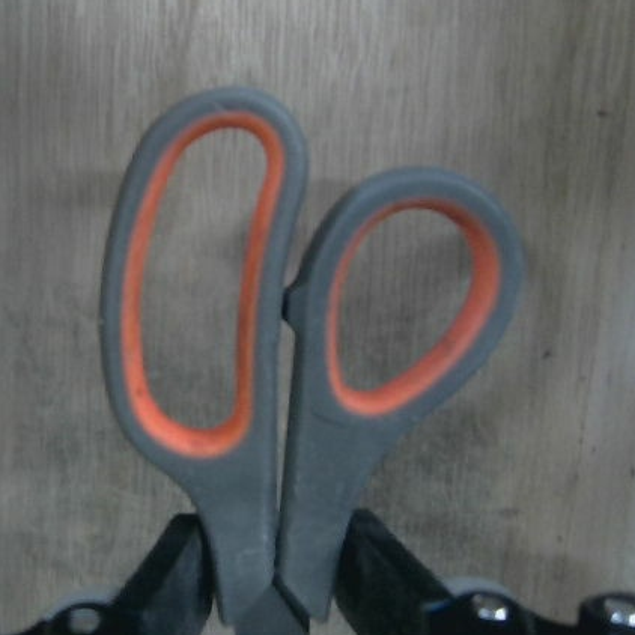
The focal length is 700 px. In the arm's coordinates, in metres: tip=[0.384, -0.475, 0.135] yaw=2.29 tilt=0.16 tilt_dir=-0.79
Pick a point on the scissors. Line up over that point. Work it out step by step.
Scissors: pixel (273, 551)
Spot straight below the gripper: (270, 548)
Offset right in the picture ~ 0.003 m
Offset up in the picture ~ 0.014 m
Picture right, in the arm's axes = (cos(yaw), sin(yaw)) = (cos(2.29), sin(2.29)) = (-0.659, 0.752)
Picture up, in the arm's axes = (-sin(yaw), cos(yaw)) = (-0.752, -0.659)
Move = offset right * picture right + offset up * picture up = 0.003 * (-0.659, 0.752) + 0.014 * (-0.752, -0.659) = (-0.013, -0.007) m
New position = tip + move = (0.384, -0.475) + (-0.013, -0.007) = (0.371, -0.482) m
Distance to move = sqrt((-0.013)**2 + (-0.007)**2) = 0.015 m
Lined up already (within 0.02 m)? 0.015 < 0.02, so yes
